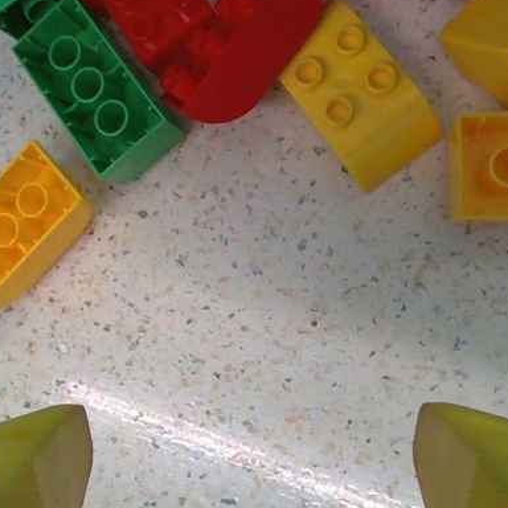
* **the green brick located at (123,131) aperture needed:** 1.2 inches
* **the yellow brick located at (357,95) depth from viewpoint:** 6.4 inches
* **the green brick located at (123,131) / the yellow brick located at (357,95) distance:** 3.2 inches
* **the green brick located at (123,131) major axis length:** 2.6 inches
